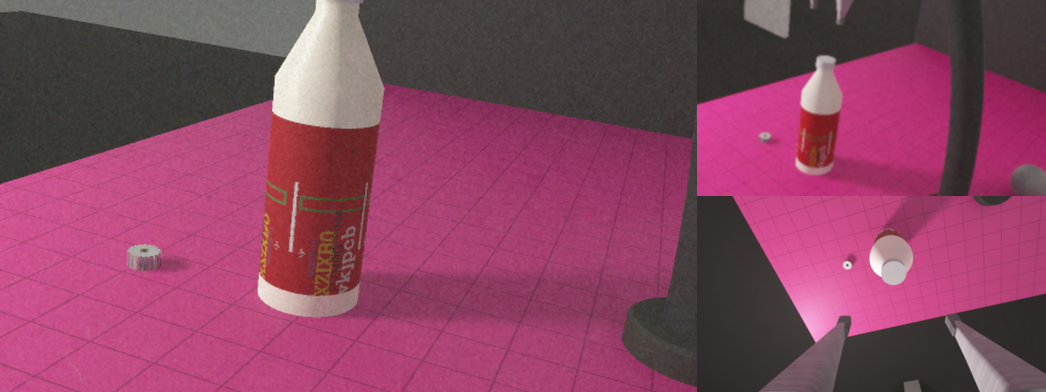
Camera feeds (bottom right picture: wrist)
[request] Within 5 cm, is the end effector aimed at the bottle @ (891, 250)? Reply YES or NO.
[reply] YES.
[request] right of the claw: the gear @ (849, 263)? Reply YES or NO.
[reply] NO.
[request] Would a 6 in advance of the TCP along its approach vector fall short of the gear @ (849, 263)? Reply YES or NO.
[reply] YES.
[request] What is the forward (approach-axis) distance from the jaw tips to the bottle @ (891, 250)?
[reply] About 10.8 cm.
